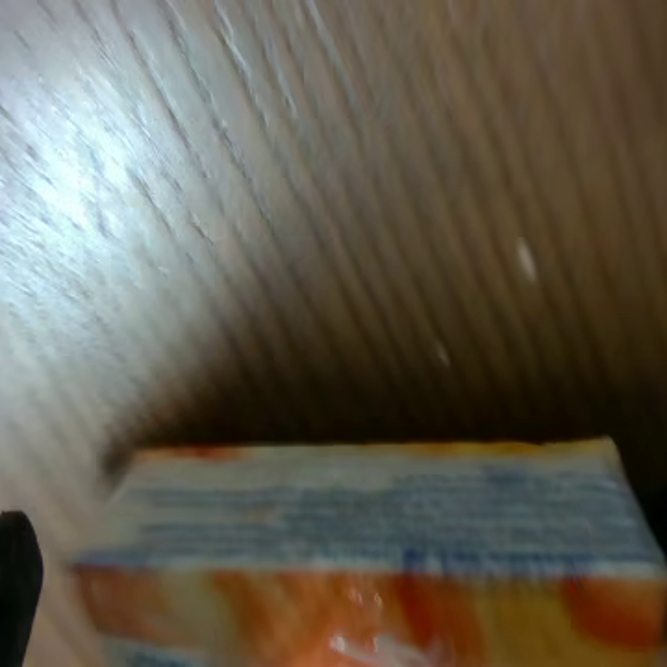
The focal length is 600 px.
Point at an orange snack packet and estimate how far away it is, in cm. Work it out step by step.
Position in the image: (347, 554)
Edge pixels: (84, 553), (660, 553)
Size in pixels = 660 - 84 = 576 px
True size ≈ 7.1 cm
Depth = focal length · true size / size in pixels = 600 · 7.1 / 576 = 7.4 cm
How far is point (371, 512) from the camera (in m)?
0.078
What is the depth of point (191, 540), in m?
0.078
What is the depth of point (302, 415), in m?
0.098
